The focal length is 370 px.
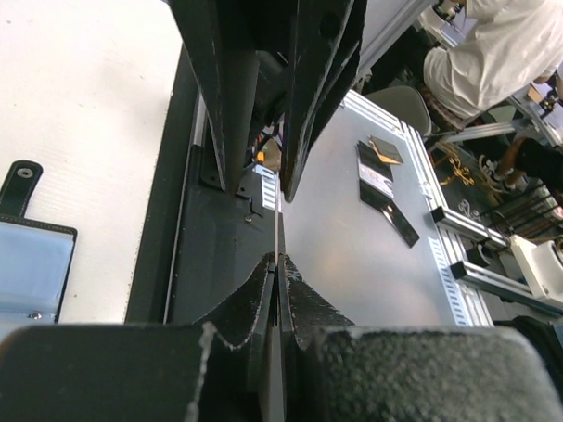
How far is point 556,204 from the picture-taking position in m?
2.875

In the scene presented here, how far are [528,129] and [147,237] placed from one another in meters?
3.345

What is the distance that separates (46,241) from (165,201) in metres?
0.125

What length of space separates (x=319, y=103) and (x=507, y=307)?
0.878m

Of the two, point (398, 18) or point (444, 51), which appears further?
point (444, 51)

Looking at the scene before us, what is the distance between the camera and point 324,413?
2.9 cm

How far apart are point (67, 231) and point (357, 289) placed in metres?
0.351

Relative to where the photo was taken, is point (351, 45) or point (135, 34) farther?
point (135, 34)

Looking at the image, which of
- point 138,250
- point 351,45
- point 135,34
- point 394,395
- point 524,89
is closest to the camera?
point 394,395

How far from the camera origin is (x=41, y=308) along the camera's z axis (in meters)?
0.260

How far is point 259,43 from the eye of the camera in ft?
0.581

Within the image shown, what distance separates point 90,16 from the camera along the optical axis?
1.544 ft

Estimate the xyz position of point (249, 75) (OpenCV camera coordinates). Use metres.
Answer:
(-0.015, -0.063, 0.171)

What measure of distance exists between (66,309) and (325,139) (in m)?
0.490

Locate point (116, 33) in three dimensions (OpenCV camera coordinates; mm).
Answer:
(-219, -235, 482)

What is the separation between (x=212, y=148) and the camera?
461mm

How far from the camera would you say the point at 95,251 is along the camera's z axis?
31.4cm

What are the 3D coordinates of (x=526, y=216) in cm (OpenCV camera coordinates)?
(208.8, 4.8, 308.5)

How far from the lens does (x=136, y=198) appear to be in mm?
369

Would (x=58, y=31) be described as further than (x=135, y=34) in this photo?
No

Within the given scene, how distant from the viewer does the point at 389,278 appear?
545 millimetres

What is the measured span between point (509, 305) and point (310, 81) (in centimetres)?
90.1

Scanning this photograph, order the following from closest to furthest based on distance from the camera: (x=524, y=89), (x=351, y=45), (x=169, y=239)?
(x=351, y=45), (x=169, y=239), (x=524, y=89)
